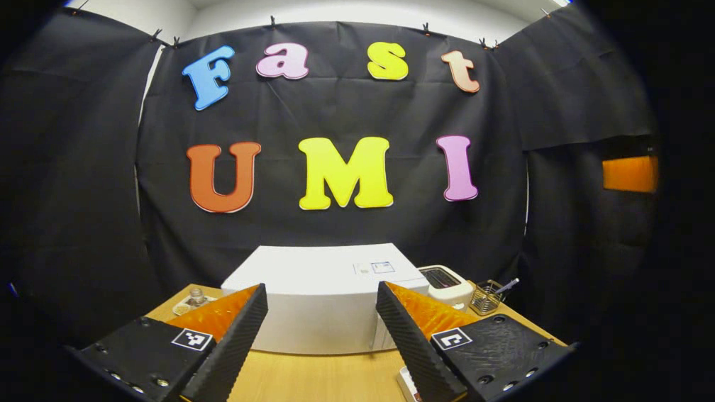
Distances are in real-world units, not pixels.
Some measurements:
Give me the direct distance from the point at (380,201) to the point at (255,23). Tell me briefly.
Somewhere around 1.115 m.
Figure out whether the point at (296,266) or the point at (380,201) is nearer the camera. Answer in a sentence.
That would be the point at (296,266).
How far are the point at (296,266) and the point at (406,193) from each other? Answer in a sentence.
That's roughly 0.524 m.
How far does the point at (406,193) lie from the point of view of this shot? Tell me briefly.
0.828 m or so.
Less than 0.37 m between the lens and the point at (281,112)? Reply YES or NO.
NO
